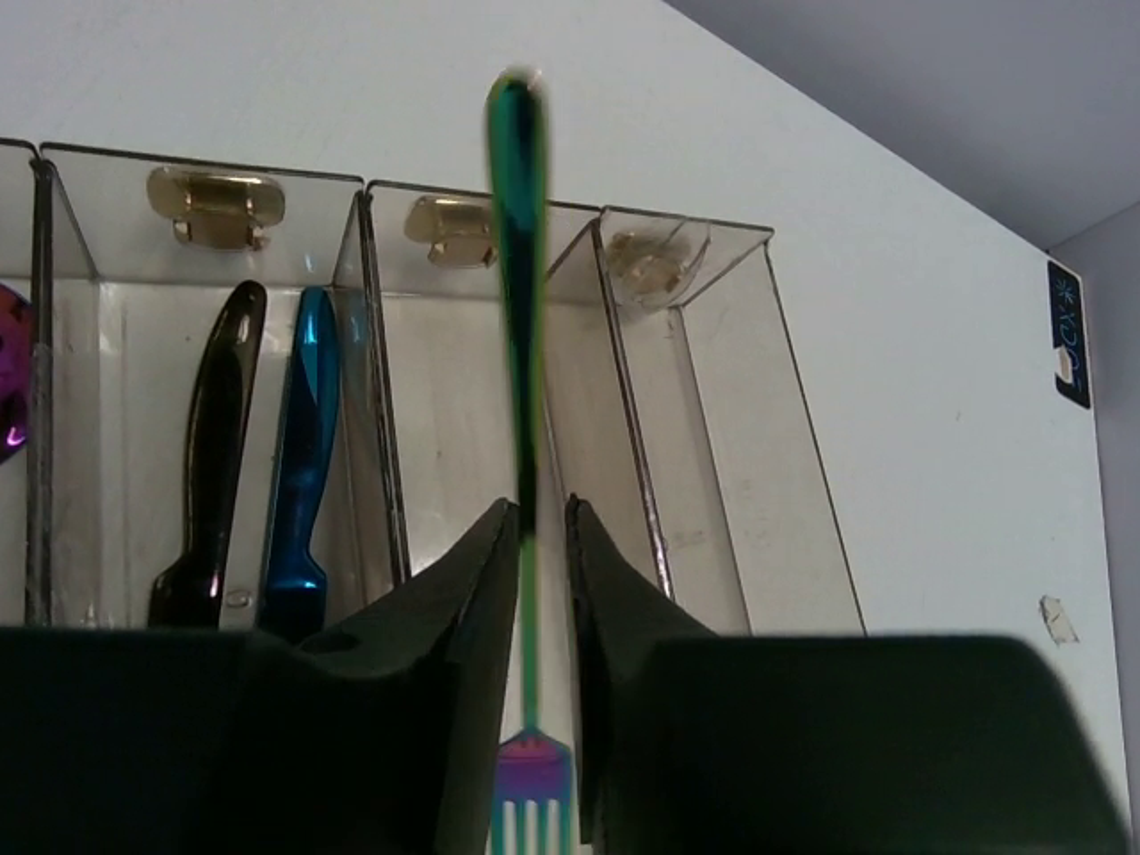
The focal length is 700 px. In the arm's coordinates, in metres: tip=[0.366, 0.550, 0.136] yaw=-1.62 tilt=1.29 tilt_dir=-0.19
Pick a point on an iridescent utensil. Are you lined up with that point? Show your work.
Iridescent utensil: pixel (294, 592)
Going straight down, the gripper lands at: (408, 586)
Offset right in the picture ≈ -0.037 m
Offset up in the picture ≈ -0.006 m
Picture right, in the arm's axes = (cos(yaw), sin(yaw)) = (cos(-1.62), sin(-1.62)) = (-0.049, -0.999)
Picture up, in the arm's axes = (-sin(yaw), cos(yaw)) = (0.999, -0.049)
Move = offset right · picture right + offset up · picture up = -0.037 · (-0.049, -0.999) + (-0.006) · (0.999, -0.049) = (-0.004, 0.037) m
Target = tip + move = (0.366, 0.550) + (-0.004, 0.037) = (0.362, 0.587) m
Distance to move = √((-0.004)² + 0.037²) = 0.037 m
Lined up (within 0.02 m)? 0.037 ≥ 0.02, so no
